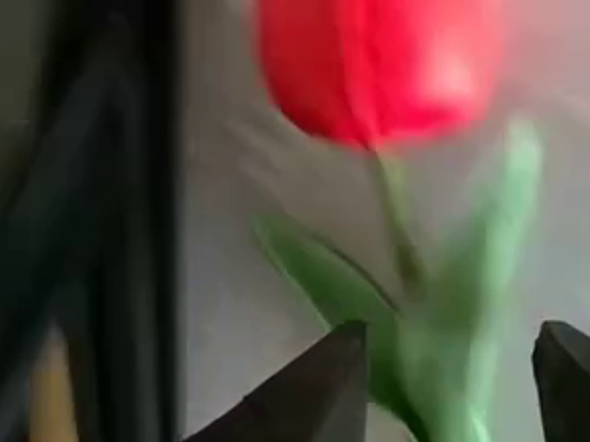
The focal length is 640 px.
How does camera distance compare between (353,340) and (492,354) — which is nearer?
(353,340)

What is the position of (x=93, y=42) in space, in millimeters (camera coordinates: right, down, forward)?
(-31, -28, 104)

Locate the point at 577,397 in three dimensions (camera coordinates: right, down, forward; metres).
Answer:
(0.036, 0.022, 0.076)

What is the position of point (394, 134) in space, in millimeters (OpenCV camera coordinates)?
(14, -12, 89)

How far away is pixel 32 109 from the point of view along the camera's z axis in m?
0.100

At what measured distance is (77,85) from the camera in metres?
0.103

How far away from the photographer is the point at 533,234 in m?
0.102

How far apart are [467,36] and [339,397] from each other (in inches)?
2.10

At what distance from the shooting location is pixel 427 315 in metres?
0.116

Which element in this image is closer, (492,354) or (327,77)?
(327,77)

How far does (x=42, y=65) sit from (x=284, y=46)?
0.037 metres

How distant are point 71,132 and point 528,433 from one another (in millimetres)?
97

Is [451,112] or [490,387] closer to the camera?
[451,112]

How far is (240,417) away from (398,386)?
0.203 ft

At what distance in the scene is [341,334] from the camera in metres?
0.092

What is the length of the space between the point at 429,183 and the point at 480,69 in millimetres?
23

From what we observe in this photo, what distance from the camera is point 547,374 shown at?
0.281 ft

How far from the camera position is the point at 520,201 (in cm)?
10.0

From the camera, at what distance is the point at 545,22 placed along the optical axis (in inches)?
3.45

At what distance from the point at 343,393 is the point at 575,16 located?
2.39 inches

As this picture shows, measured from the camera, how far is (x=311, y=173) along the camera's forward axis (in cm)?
11.7
